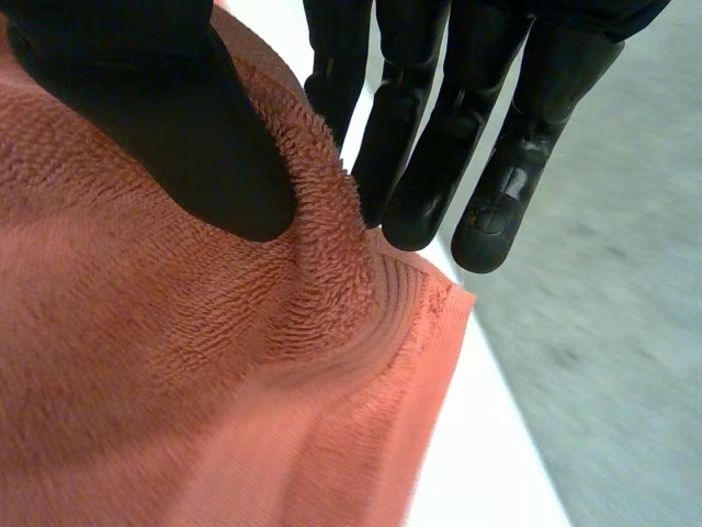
If you measured from the camera, would the surface at (510,358) or the surface at (475,428) be closer? Answer in a sentence.
Measured from the camera, the closer of the surface at (510,358) and the surface at (475,428) is the surface at (475,428).
depth of the surface at (622,444)
Use centimetres. Answer in a sentence.
Looking through the camera, the surface at (622,444) is about 42.2 cm away.
Report the point-to-point distance between the surface at (475,428) and the surface at (657,26). Use centimetres. Answer in a sentence.
The surface at (657,26) lies at a distance from the surface at (475,428) of about 45.3 cm.
How much distance separates the camera from the surface at (699,201)? Use centimetres. Answer in a sentence.
Judging by eye, the surface at (699,201) is 41.1 cm from the camera.
How far is the surface at (622,444) located from the surface at (699,201)? Use centimetres. Answer in a sentence.
The distance of the surface at (622,444) from the surface at (699,201) is about 24.7 cm.
Please tell me the depth of the surface at (679,48) as seen from the camera. Use centimetres. Answer in a sentence.
In camera coordinates, the surface at (679,48) has a depth of 43.7 cm.
How far does the surface at (510,358) sit from the surface at (679,48)? Use centimetres. Answer in a sentence.
A straight line from the surface at (679,48) to the surface at (510,358) would be 36.6 cm long.
